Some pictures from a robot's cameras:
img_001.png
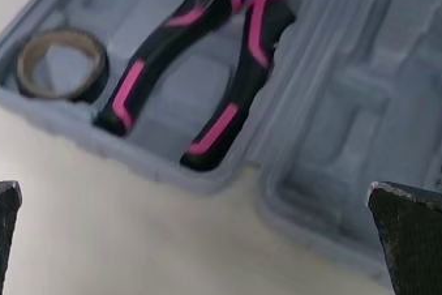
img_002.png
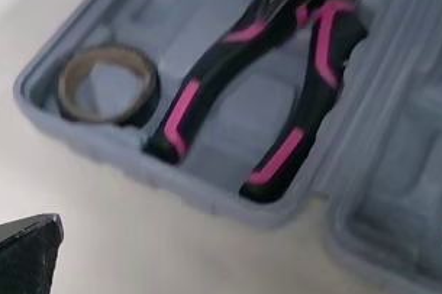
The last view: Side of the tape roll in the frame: left.
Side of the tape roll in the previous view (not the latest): left.
